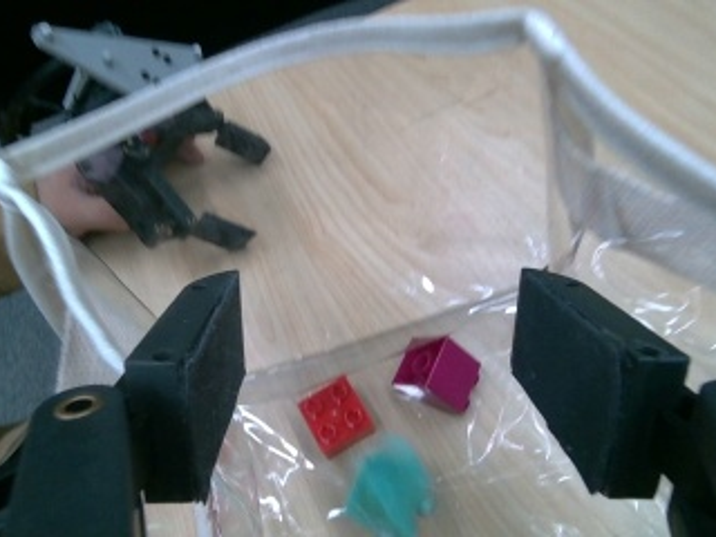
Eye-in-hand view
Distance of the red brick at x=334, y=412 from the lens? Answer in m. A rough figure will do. About 0.26m
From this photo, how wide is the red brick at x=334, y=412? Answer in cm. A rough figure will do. About 3cm
